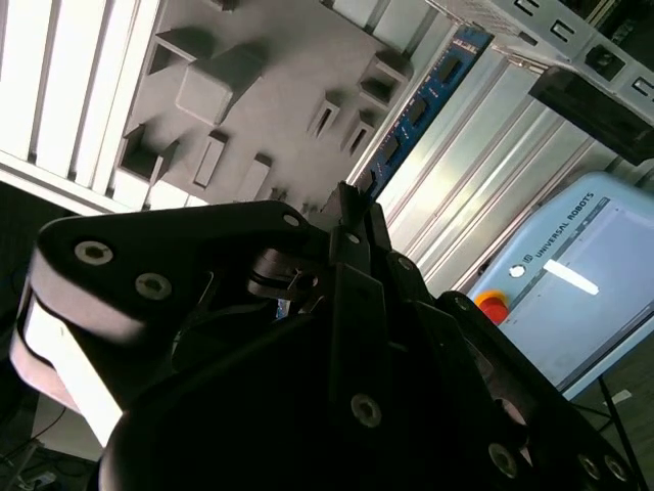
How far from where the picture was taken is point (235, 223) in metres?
0.10

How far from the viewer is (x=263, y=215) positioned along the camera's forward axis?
0.355 feet

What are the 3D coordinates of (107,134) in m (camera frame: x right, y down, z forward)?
(-0.214, -0.107, 0.394)

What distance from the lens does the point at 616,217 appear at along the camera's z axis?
15.54 inches

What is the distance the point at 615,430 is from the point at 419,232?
1.97 m

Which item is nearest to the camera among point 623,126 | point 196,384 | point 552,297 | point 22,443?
point 196,384

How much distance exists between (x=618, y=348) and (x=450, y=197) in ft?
1.02

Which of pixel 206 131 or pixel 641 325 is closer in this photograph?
pixel 206 131

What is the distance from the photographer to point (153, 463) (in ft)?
0.17

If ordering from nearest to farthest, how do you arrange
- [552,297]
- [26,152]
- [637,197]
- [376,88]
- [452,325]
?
1. [452,325]
2. [376,88]
3. [637,197]
4. [26,152]
5. [552,297]

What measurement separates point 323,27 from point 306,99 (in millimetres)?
61

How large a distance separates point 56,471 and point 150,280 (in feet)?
8.96

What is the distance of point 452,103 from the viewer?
1.214 feet

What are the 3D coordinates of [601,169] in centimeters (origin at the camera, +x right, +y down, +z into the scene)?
(27.7, -7.4, 40.3)

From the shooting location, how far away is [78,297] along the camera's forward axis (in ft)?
0.22

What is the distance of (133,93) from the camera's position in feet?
1.22

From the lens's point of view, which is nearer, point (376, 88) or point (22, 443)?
point (376, 88)

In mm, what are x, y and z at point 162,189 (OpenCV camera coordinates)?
(-172, -56, 425)

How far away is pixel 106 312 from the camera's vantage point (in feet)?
0.22

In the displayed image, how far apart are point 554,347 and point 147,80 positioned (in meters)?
0.54

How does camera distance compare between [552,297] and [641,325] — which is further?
[641,325]

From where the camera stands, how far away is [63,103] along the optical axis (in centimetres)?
37.8

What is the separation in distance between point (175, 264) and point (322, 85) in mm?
316
